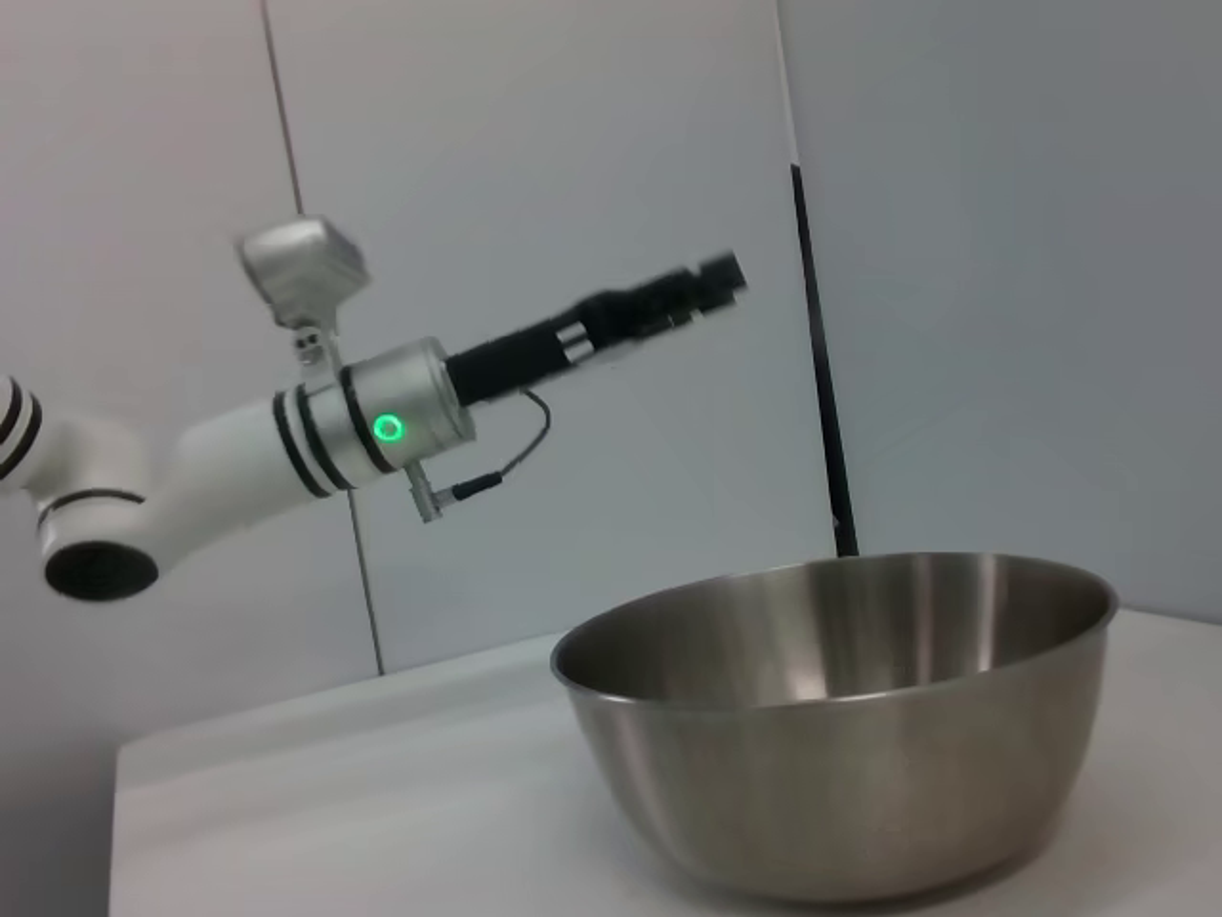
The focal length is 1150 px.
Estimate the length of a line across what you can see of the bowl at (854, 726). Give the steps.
True size ≈ 18.3 cm
Opposite edges: (592, 747), (1095, 713)
Size in the image = √((1095 − 592)² + (747 − 713)²) = 504 px
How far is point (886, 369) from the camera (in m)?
0.920
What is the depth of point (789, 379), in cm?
98.3
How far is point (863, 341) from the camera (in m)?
0.941
